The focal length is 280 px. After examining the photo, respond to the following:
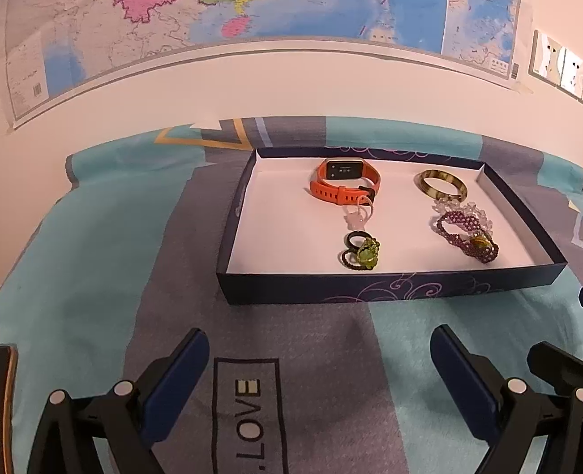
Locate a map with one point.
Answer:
(250, 2)

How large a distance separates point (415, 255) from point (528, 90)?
1.327 ft

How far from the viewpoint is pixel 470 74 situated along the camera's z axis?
0.293 meters

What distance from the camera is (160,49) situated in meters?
0.282

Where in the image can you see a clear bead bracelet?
[465,208]

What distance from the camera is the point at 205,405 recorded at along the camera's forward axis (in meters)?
0.130

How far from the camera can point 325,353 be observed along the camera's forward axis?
0.155 meters

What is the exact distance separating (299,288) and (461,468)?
0.152 metres

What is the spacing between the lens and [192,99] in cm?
33.5

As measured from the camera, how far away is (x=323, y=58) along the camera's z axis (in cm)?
30.4

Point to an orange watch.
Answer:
[343, 179]

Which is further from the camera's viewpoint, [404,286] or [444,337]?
[404,286]

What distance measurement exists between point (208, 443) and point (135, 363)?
0.239 feet

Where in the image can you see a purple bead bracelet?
(467, 235)

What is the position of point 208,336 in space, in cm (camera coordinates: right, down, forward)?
(-5.5, 6.4, 16.5)

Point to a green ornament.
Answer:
(362, 253)

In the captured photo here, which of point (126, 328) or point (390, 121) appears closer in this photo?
point (126, 328)

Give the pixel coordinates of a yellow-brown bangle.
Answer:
(440,183)

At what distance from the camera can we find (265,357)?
155 mm

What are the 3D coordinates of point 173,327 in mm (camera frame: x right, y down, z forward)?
(-82, 60, 169)

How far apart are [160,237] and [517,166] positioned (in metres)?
0.554

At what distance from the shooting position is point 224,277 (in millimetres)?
165

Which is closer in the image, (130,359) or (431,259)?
(130,359)
